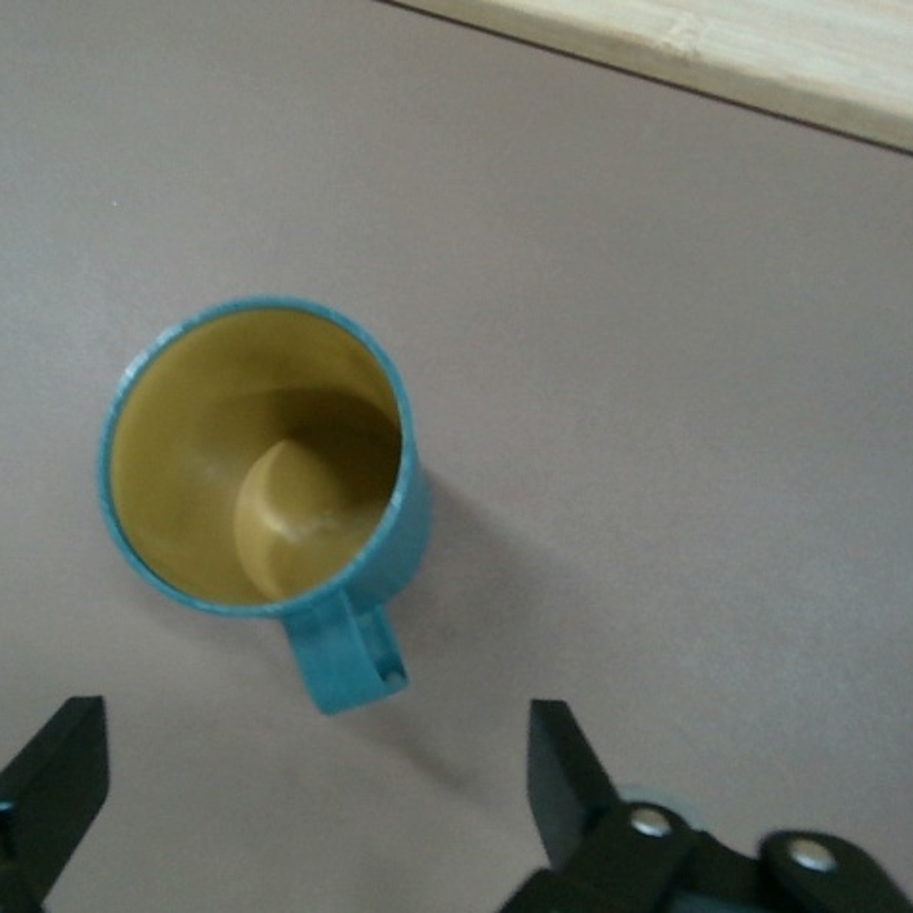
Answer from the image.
Operator: To get the tool pointing straight at the cup at pixel (261, 453), which way do I go and by how much?
Robot: 2.8 cm left and 5.6 cm up
Operator: What is the depth gap between the gripper fingertips and the cup at pixel (261, 453), along the approach direction only?
Robot: 11.8 cm
